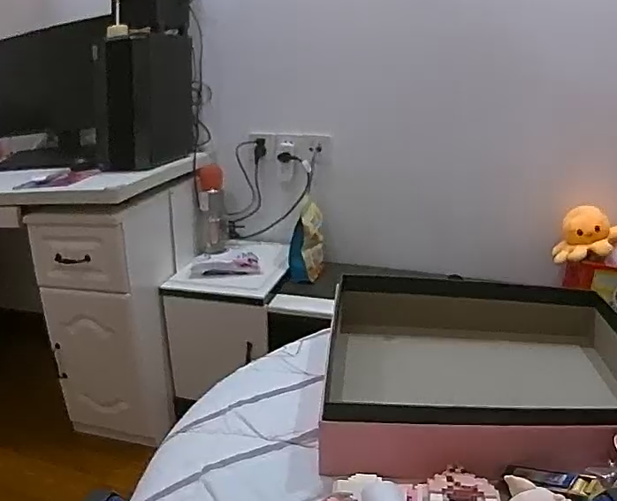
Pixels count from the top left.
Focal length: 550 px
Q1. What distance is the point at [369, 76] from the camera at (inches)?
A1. 58.3 in

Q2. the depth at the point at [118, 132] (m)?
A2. 1.343 m

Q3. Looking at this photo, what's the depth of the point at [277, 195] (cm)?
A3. 163.5 cm

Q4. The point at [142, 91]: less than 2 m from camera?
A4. yes

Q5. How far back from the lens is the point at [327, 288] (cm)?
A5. 146.4 cm

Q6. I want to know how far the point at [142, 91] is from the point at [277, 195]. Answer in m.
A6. 0.521 m

